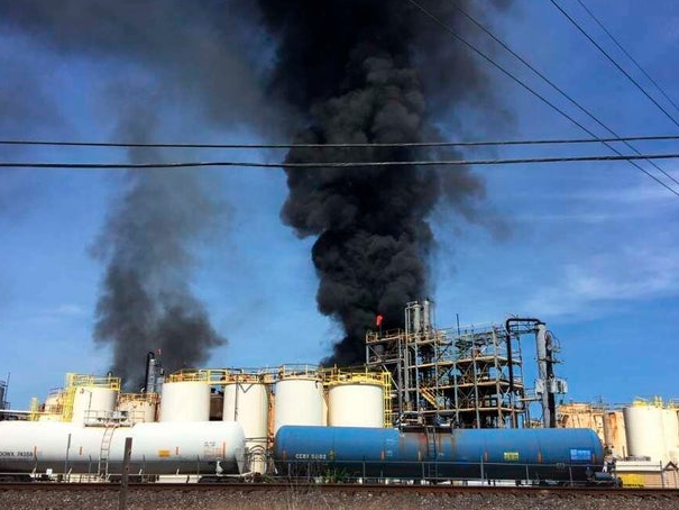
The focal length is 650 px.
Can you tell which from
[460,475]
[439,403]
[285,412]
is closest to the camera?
[460,475]

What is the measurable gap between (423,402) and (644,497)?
2918 cm

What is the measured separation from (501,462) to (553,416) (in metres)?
11.8

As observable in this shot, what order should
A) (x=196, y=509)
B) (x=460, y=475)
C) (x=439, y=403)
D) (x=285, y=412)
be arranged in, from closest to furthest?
(x=196, y=509) → (x=460, y=475) → (x=285, y=412) → (x=439, y=403)

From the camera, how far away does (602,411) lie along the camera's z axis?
195 ft

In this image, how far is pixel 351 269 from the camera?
5456cm

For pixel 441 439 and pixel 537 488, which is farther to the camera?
pixel 441 439

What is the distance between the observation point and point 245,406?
3906 cm

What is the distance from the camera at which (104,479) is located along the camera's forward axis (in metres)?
30.2

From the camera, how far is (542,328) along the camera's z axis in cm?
4314

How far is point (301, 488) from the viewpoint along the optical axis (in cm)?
2288

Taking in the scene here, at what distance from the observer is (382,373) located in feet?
154

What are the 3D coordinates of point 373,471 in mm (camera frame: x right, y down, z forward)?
(1511, 9724, 29255)

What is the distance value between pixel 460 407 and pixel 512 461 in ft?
67.7

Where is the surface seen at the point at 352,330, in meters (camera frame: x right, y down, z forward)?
(1.10, 6.24, 53.43)

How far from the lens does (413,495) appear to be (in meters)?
21.9

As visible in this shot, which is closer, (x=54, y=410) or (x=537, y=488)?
(x=537, y=488)

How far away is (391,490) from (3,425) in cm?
2059

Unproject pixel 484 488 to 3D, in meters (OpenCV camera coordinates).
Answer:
(4.96, 7.99, 22.39)

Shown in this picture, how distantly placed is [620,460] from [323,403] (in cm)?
1938

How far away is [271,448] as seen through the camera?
3478 centimetres

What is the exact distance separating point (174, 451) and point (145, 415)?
13665 millimetres
